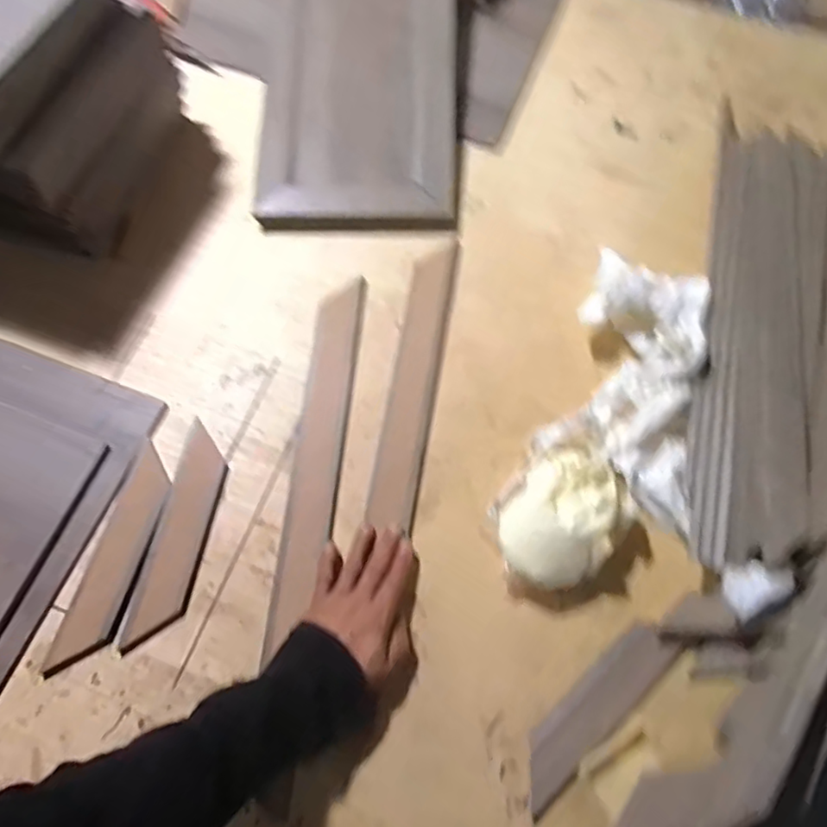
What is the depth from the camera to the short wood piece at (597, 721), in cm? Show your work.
Opposite edges: (679, 644), (531, 812)
Actual span parallel to the image plane ≈ 20.1 cm
Span in the image = √((679 − 531)² + (812 − 644)²) = 224 px
Focal length ≈ 610 px
Depth = focal length × actual span / span in the image = 610 × 20.1 / 224 = 54.7 cm
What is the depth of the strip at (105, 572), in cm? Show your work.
Opposite edges: (152, 442), (47, 678)
Actual span parallel to the image plane ≈ 24.4 cm
Span in the image = √((152 − 47)² + (678 − 442)²) = 258 px
Depth = focal length × actual span / span in the image = 610 × 24.4 / 258 = 57.7 cm
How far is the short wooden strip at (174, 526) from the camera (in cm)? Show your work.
Opposite edges: (202, 423), (121, 654)
Actual span parallel to the image plane ≈ 23.7 cm
Span in the image = √((202 − 121)² + (654 − 423)²) = 245 px
Depth = focal length × actual span / span in the image = 610 × 23.7 / 245 = 59.0 cm
